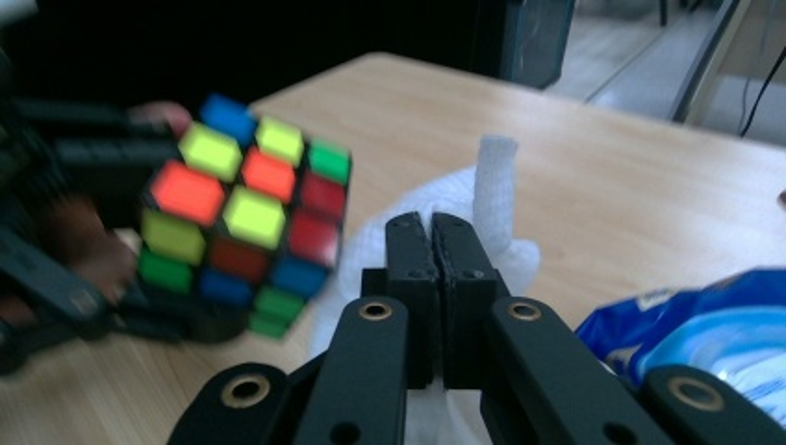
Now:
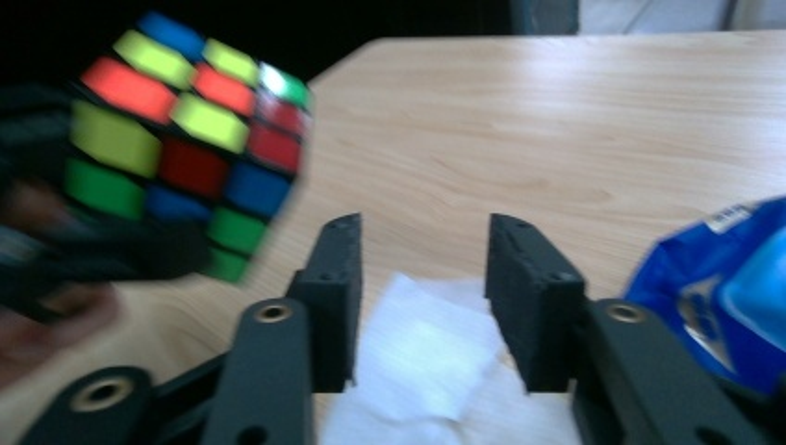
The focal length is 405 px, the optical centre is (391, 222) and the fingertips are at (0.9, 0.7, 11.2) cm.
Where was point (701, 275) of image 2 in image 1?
[626, 343]
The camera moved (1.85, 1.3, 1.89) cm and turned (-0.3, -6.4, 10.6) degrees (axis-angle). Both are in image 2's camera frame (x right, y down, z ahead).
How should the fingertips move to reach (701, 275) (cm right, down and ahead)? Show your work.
Same point in image 1: (626, 343)
Lens distortion: small
Without the rotation = (626, 343) rotated by (0.3, 6.4, -10.6) degrees = (711, 297)
Parallax in y = 297 − 275 = 22 px
Pixels from centre = 297 − 222 = 75 px
Depth = (focal length × move down − pixels from centre × move ahead) ÷ parallax = (405 × 1.3 − 75 × 1.89) ÷ 22 = (526.5 − 141.75) ÷ 22 = 384.75 ÷ 22 = 17.5 cm
Right of the camera ≈ 13.6 cm
Down from the camera ≈ 2.3 cm
From the fingertips = (right, down, depth) − fingertips = (13.6, 2.3, 17.5) − (0.9, 0.7, 11.2) = (12.7, 1.6, 6.3) cm
Between the fingers? no
